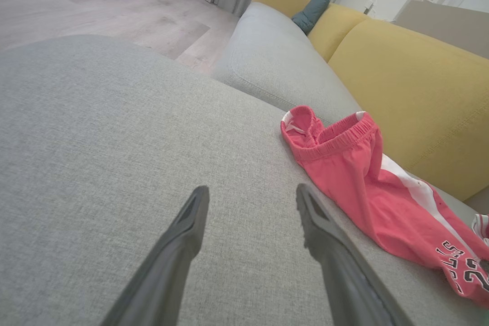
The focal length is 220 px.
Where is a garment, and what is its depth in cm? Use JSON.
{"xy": [390, 203], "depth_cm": 26.1}
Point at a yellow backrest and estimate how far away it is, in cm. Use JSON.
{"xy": [453, 105], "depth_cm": 57.5}
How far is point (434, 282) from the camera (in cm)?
23.7
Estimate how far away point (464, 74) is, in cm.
58.5
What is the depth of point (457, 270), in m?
0.229
